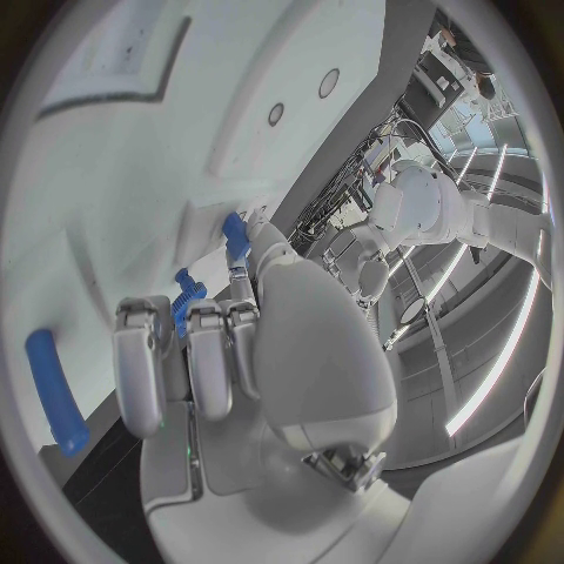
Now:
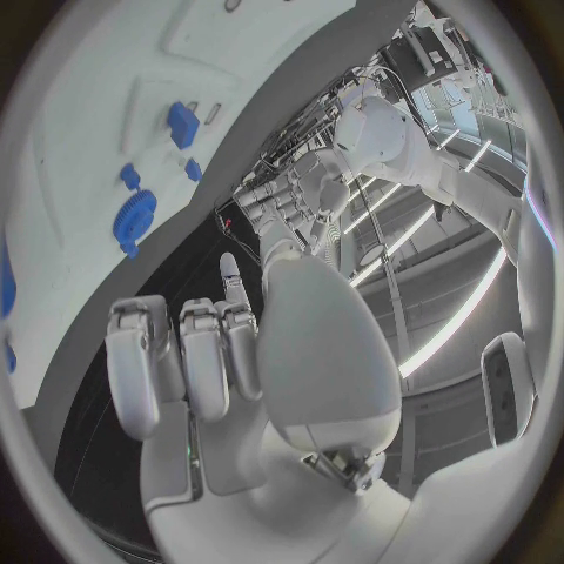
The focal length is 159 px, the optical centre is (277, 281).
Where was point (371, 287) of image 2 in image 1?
[413, 339]
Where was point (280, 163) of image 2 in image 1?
[315, 231]
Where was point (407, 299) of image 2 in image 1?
[451, 345]
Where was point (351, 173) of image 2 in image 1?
[389, 250]
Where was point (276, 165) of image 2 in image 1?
[311, 232]
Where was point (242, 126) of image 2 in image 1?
[282, 210]
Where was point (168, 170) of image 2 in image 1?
[218, 263]
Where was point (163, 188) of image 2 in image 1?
[213, 277]
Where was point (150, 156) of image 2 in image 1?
[203, 258]
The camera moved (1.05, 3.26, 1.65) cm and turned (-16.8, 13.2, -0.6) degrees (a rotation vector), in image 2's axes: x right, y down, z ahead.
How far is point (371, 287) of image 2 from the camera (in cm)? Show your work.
In image 1: (413, 339)
Lens distortion: too large to triangulate
Estimated depth ≈ 323.2 cm
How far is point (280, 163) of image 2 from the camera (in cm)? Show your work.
In image 1: (315, 231)
Lens distortion: too large to triangulate
Estimated depth ≈ 62.5 cm
